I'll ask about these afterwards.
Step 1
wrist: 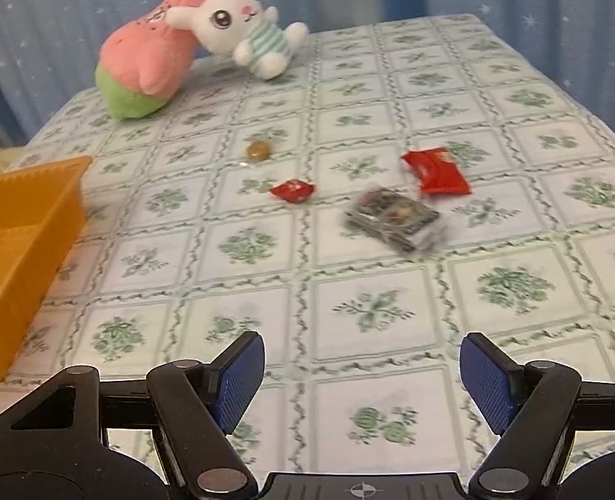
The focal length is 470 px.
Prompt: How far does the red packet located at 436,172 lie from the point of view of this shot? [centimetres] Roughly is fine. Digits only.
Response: 40

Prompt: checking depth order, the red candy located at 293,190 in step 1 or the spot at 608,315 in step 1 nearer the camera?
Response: spot at 608,315 in step 1

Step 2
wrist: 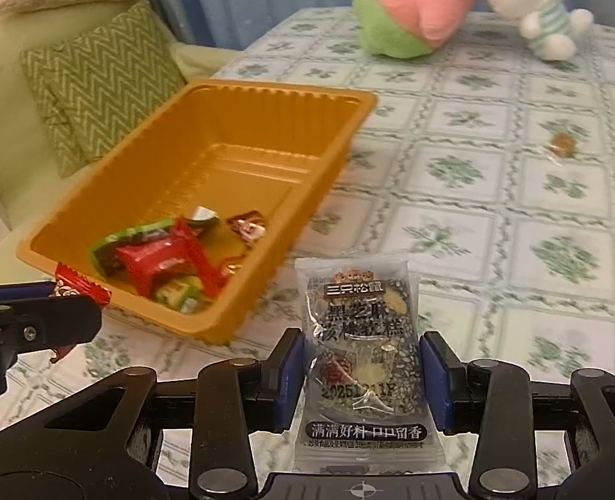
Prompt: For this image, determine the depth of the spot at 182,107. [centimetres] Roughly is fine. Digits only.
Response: 48

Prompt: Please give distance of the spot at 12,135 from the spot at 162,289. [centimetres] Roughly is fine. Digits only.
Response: 110

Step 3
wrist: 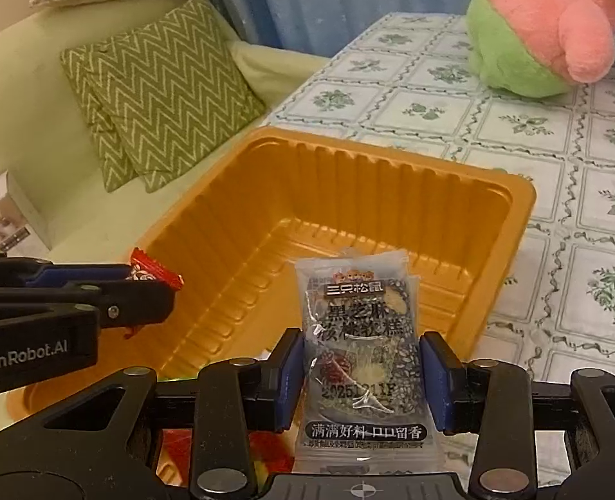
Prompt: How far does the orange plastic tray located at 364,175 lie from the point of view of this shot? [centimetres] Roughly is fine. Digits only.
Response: 32

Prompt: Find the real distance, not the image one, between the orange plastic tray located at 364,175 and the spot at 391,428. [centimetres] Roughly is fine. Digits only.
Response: 22

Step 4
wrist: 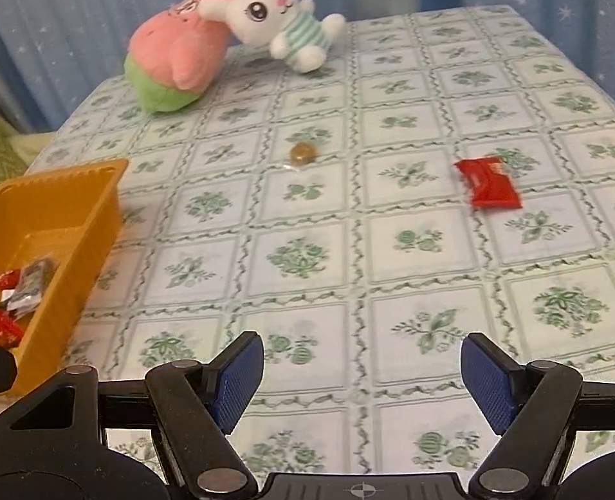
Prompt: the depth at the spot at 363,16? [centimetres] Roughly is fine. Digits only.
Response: 81

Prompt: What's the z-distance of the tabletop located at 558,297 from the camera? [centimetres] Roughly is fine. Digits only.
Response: 31

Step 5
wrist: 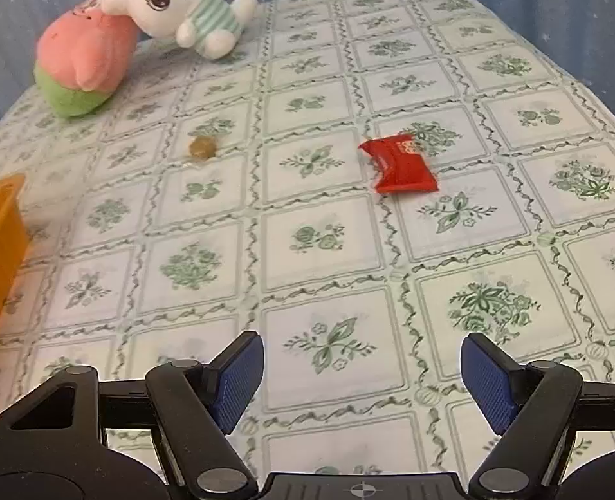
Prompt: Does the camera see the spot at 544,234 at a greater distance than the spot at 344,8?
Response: no

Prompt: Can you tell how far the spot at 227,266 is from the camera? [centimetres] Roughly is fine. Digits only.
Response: 35

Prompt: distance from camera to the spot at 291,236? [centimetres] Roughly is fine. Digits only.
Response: 36

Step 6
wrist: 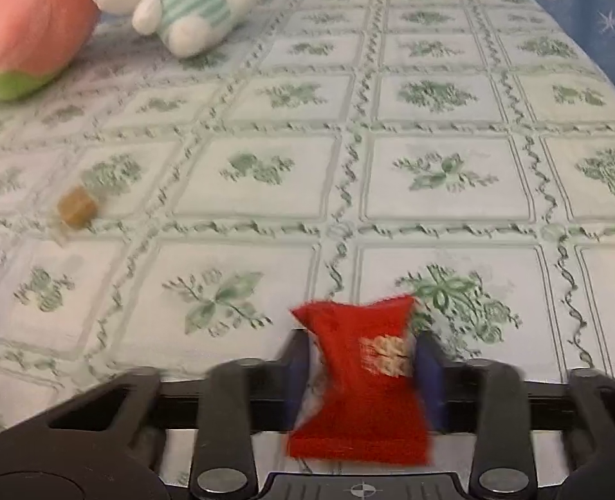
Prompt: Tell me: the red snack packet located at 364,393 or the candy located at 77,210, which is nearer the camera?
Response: red snack packet

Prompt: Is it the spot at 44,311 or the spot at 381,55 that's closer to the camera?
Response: spot at 44,311

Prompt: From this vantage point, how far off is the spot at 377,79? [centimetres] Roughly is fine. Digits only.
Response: 33

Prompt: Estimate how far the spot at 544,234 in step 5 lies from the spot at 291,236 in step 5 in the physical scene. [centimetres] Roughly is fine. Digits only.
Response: 18

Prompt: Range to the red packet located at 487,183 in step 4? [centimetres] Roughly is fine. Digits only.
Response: 39

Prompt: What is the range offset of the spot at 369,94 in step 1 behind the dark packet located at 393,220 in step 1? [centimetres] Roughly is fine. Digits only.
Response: 20

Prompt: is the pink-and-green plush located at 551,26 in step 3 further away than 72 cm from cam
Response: no

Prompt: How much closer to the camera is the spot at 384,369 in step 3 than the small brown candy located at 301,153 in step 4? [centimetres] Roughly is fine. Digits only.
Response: 36

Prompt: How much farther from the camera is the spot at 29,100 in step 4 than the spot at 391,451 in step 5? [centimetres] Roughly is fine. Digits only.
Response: 109

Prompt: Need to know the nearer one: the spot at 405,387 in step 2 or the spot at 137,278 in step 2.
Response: spot at 405,387 in step 2

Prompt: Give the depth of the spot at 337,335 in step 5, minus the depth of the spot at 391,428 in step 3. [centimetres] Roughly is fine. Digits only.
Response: 17

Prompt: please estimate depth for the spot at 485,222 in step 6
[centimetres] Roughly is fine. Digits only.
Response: 22

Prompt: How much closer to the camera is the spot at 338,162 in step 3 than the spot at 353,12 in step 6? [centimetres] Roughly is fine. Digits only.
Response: 13

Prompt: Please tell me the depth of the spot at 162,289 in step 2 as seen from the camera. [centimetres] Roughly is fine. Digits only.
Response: 36

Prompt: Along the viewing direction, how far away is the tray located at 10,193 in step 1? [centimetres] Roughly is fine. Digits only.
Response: 51

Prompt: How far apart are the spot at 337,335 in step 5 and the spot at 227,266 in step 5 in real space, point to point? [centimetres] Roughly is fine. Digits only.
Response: 11

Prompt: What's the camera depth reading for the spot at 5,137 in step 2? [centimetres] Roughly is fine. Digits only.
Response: 111

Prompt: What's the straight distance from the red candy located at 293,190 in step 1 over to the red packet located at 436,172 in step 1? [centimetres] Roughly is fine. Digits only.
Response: 13

